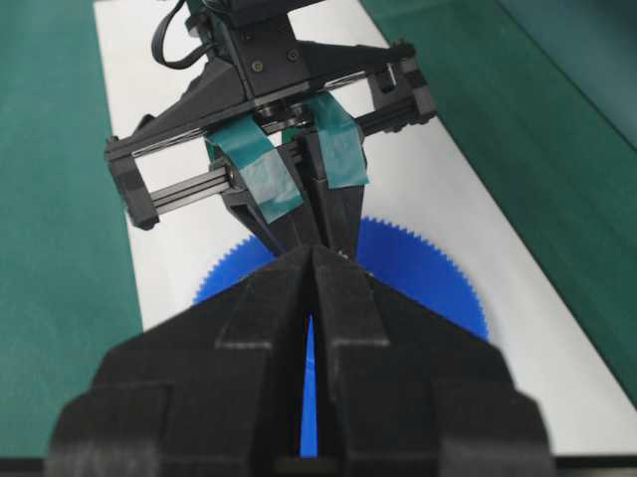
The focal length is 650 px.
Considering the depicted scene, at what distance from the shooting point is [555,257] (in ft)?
1.093

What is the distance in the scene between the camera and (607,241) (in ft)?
1.100

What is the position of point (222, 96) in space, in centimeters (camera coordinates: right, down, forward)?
(-3.5, -5.7, 24.4)

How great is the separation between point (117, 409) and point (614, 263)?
0.309 m

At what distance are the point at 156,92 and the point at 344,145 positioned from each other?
0.736ft

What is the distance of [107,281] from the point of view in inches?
13.16

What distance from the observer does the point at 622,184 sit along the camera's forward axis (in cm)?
36.0

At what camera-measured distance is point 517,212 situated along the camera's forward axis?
34.8 cm

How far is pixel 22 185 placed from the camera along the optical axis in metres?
0.379

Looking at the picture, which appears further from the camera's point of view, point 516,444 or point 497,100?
point 497,100

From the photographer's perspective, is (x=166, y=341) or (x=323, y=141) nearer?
(x=166, y=341)

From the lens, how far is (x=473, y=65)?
1.400ft

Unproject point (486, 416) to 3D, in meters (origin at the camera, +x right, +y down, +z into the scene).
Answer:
(0.019, 0.019, 0.072)

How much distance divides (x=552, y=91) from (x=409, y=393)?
1.239 feet

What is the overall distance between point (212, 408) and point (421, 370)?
0.027 m

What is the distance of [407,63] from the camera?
0.921ft

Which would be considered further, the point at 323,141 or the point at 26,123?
the point at 26,123

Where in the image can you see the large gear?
[418,268]
